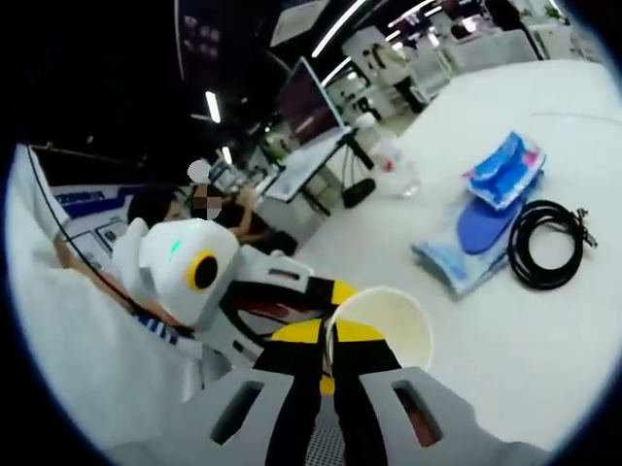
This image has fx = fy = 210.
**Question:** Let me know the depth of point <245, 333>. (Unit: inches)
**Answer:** Roughly 5.1 inches.

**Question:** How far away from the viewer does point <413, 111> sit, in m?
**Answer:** Point <413, 111> sits about 2.789 metres away.

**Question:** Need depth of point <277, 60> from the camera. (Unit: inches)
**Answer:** 21.0 inches, roughly.

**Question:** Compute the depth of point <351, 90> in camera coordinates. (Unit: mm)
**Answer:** About 3944 millimetres.

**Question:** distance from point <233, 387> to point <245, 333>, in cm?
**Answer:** My estimate is 9.7 centimetres.

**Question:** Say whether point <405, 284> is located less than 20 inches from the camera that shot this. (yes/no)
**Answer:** Yes

